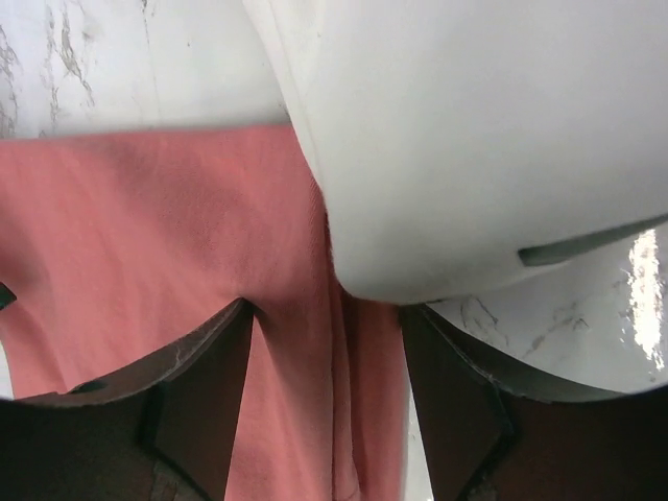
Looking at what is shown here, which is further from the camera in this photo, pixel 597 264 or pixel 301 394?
pixel 301 394

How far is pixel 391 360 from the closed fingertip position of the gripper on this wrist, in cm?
3.1

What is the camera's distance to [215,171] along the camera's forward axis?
15.7cm

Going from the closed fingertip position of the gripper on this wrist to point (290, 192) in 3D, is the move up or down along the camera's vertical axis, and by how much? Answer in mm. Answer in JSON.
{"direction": "up", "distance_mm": 41}

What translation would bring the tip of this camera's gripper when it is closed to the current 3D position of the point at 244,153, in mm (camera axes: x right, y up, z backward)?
(-30, 57, -1)

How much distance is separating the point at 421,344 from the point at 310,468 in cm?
6.8

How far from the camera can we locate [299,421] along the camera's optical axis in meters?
0.148

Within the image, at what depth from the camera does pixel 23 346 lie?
0.261m

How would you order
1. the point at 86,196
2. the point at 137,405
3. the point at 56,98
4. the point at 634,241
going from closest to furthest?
the point at 137,405 → the point at 634,241 → the point at 86,196 → the point at 56,98

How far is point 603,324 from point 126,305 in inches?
7.98

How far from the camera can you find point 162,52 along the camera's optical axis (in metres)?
0.196

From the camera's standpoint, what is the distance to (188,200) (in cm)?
16.4

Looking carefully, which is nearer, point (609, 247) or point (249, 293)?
point (609, 247)

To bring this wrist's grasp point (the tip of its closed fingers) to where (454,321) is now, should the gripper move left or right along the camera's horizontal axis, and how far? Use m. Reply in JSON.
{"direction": "right", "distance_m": 0.045}

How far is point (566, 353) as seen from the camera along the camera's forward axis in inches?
5.03

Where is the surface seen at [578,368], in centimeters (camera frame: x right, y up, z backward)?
(7.7, -3.7, -12.7)

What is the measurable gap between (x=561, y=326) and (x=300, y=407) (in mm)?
92

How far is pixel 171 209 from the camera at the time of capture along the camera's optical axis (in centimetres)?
16.8

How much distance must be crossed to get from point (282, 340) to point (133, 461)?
8.7 cm

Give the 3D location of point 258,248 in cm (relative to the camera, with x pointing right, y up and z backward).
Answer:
(-2.7, 0.1, -14.7)

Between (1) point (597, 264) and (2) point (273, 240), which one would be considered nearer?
(1) point (597, 264)

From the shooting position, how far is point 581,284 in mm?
122

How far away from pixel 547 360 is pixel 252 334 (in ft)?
0.341

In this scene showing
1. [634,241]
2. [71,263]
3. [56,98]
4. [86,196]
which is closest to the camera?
[634,241]

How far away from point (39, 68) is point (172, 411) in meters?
0.276

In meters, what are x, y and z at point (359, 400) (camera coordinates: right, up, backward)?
(0.010, -0.055, -0.151)

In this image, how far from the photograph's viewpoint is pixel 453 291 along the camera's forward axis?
0.453 feet
